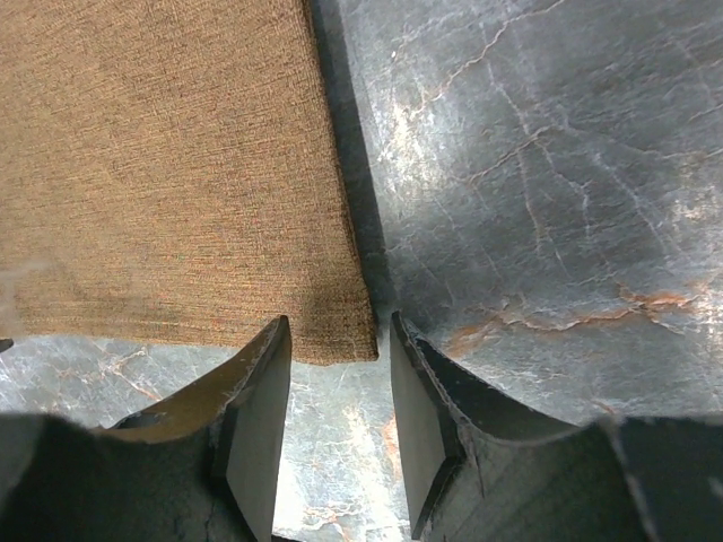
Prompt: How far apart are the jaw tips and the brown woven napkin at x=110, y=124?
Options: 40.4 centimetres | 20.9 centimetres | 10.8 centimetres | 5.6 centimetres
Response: 10.8 centimetres

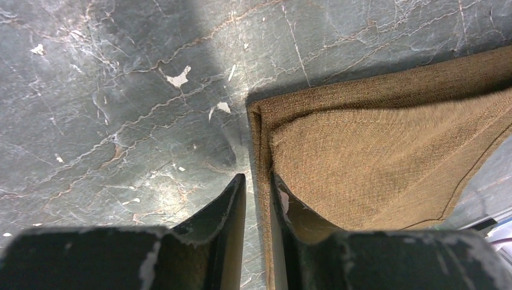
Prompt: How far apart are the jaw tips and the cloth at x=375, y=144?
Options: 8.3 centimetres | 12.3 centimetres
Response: 8.3 centimetres

